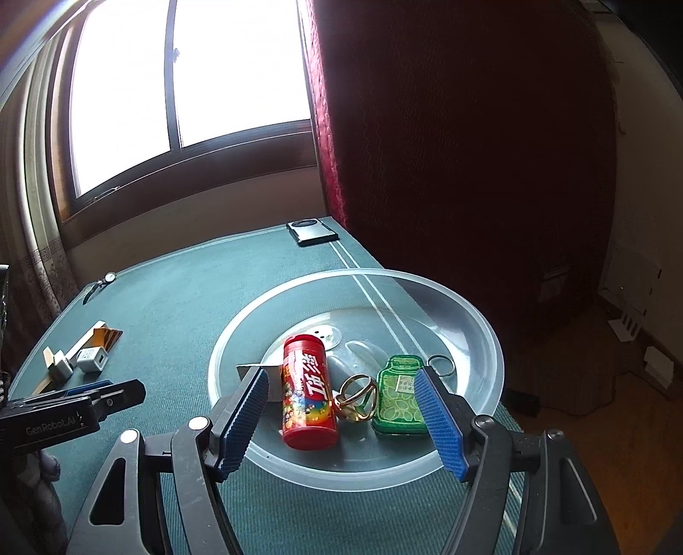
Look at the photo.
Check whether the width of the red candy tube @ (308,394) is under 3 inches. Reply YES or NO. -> YES.
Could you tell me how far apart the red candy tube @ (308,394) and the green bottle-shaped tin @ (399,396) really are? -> Straight line: 2.3 inches.
